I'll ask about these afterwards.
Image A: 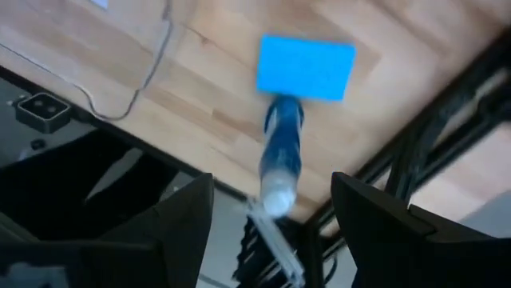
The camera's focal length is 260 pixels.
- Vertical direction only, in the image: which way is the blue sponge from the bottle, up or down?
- up
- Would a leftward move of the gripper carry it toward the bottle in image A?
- no
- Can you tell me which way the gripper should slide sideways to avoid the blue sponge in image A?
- left
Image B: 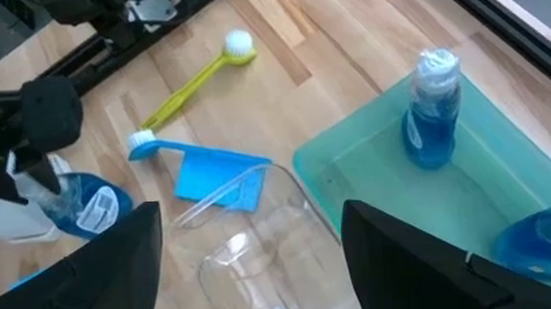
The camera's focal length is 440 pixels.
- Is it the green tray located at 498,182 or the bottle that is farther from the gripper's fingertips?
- the green tray
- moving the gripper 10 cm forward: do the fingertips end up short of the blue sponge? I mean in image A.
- yes
